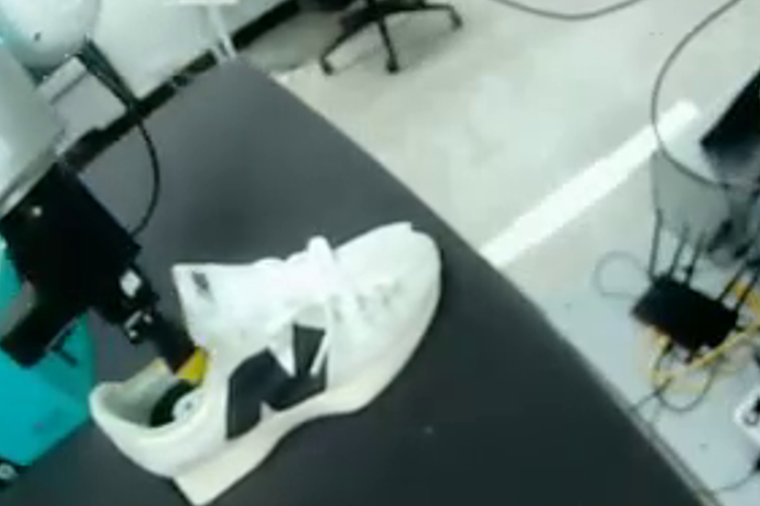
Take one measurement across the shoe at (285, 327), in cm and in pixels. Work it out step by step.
Physical size ≈ 27.8 cm
Edges: (111, 436), (428, 239)
Size in the image = √((428 − 111)² + (436 − 239)²) = 373 px
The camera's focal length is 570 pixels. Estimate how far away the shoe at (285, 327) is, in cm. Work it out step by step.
Depth = focal length × physical size / size in the image = 570 × 27.8 / 373 = 42.5 cm
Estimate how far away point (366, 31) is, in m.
2.584
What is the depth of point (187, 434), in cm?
38.7
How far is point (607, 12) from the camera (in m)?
1.887
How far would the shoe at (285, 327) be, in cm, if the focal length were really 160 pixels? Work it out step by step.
Depth = focal length × physical size / size in the image = 160 × 27.8 / 373 = 11.9 cm
